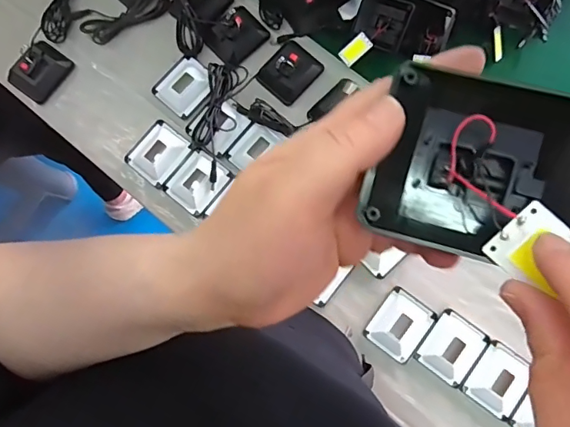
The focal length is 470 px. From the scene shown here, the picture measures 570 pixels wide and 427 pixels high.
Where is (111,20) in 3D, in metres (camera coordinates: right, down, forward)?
(-0.256, -0.287, 0.694)

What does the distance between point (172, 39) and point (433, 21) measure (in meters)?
0.37

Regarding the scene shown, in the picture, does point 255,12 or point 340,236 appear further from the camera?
point 255,12

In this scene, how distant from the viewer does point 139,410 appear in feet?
0.69

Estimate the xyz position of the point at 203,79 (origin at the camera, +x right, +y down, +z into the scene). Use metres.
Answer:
(-0.115, -0.189, 0.661)

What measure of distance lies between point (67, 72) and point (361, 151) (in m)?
0.66

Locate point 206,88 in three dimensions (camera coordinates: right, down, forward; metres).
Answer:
(-0.111, -0.176, 0.661)

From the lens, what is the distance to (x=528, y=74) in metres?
0.81

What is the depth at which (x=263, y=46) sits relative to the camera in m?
0.69

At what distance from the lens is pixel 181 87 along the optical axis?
2.202 feet

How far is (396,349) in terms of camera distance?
606mm

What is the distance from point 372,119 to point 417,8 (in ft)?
1.86

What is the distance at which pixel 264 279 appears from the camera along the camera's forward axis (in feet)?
0.53

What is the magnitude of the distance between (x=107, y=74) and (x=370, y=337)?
52.4 cm

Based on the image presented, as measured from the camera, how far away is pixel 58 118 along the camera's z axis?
694mm

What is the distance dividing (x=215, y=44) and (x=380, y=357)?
19.35 inches

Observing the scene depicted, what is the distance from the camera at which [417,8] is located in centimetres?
64.7

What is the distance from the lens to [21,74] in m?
0.66

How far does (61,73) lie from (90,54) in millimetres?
51

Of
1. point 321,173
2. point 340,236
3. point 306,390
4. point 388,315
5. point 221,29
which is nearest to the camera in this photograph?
point 321,173

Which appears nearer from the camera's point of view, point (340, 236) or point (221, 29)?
point (340, 236)

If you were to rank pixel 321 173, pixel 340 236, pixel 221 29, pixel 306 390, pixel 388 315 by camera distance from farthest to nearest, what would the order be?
pixel 221 29
pixel 388 315
pixel 306 390
pixel 340 236
pixel 321 173

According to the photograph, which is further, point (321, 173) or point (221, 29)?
point (221, 29)
